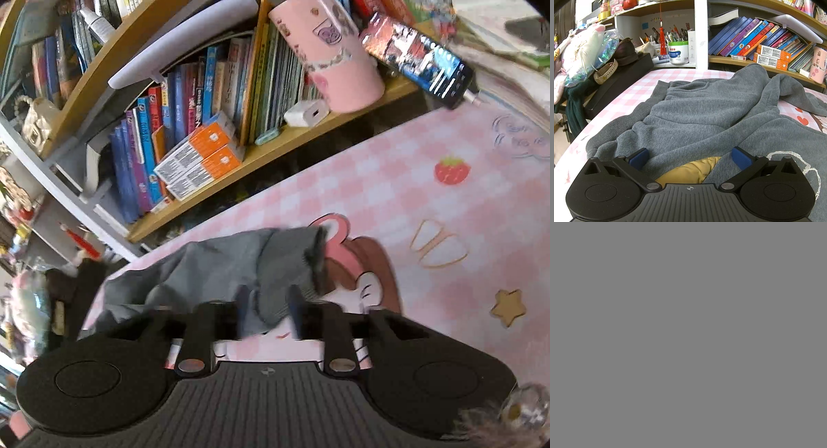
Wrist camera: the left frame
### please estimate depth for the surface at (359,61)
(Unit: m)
Approx. 0.238 meters.

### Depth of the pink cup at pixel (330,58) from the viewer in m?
Approx. 0.238 meters.

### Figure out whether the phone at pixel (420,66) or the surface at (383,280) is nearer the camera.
The surface at (383,280).

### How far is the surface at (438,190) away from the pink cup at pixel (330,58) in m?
Approx. 0.184 meters.

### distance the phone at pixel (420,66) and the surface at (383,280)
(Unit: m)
Approx. 0.272 meters.

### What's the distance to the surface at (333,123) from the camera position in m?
Approx. 0.311 meters.

